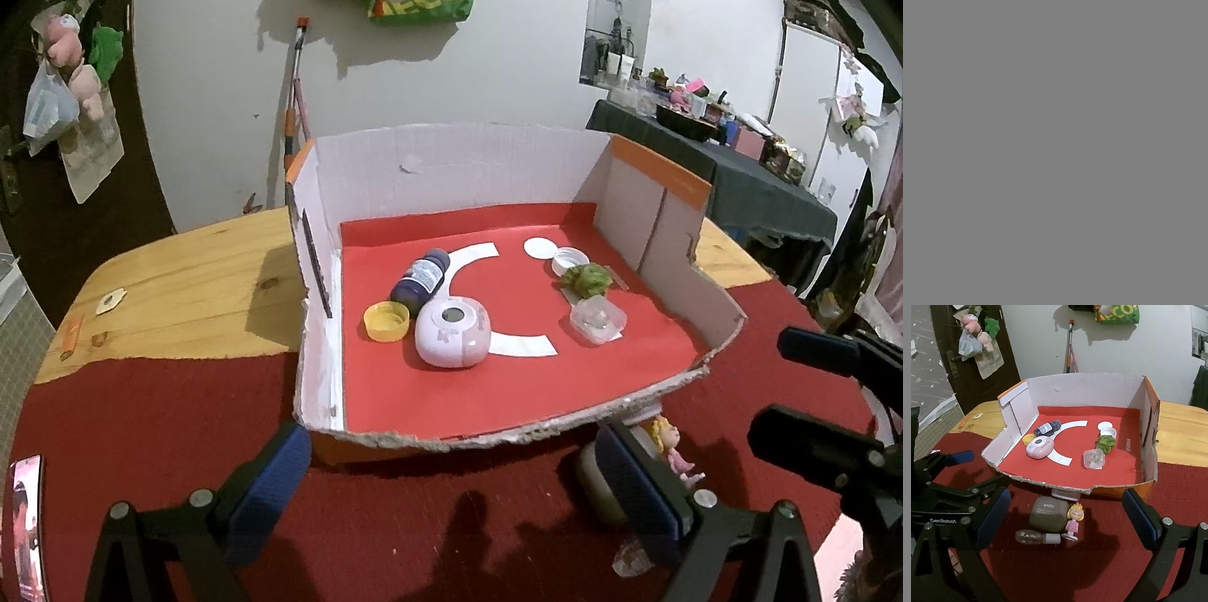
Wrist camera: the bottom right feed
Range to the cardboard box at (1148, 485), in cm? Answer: It's roughly 14.2 cm from the lens.
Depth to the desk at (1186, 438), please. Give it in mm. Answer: The desk at (1186, 438) sits about 236 mm away.
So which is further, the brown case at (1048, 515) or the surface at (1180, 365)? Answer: The surface at (1180, 365) is more distant.
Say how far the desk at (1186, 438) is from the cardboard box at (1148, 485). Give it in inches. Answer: Close to 8.4 in.
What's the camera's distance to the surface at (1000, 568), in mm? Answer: The depth is 147 mm.
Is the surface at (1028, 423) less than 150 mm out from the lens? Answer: no
